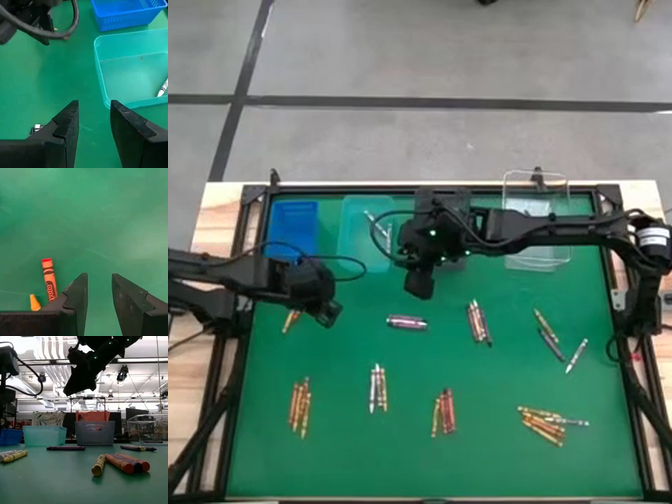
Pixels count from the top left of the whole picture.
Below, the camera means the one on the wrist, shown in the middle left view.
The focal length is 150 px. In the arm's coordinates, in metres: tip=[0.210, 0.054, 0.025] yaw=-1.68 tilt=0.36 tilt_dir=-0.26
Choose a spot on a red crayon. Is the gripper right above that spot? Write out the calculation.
Red crayon: at (48, 280)
Where the gripper would land: (95, 273)
Gap right in the image ~ -0.045 m
Gap up in the image ~ -0.005 m
Image right, in the arm's axes = (cos(yaw), sin(yaw)) = (cos(-1.68), sin(-1.68)) = (-0.109, -0.994)
Image up, in the arm's axes = (-sin(yaw), cos(yaw)) = (0.994, -0.109)
Move = gap right * image right + gap up * image up = -0.045 * (-0.109, -0.994) + (-0.005) * (0.994, -0.109) = (0.000, 0.045) m
Target = tip + move = (0.210, 0.054) + (0.000, 0.045) = (0.210, 0.099) m
Distance to move = sqrt(0.000**2 + 0.045**2) = 0.045 m
Lined up (within 0.02 m)? 0.045 >= 0.02, so no
